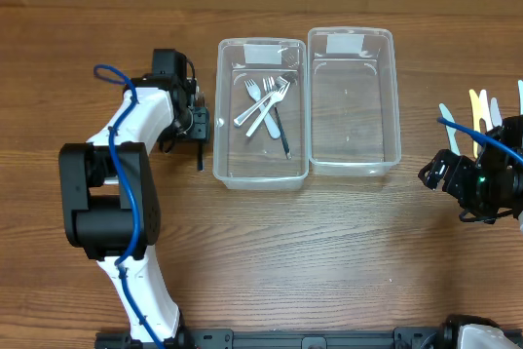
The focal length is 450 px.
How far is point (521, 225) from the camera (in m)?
0.537
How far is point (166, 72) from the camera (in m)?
0.751
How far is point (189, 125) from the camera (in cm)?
83.6
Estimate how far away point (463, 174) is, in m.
0.694
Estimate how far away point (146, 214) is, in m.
0.513
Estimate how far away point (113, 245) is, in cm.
52.2
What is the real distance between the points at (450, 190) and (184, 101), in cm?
45.1
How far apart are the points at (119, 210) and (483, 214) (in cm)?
53.3
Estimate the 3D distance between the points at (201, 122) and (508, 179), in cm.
56.9
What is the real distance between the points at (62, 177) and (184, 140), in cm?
37.9
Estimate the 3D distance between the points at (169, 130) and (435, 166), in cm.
47.4
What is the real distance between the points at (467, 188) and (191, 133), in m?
0.516
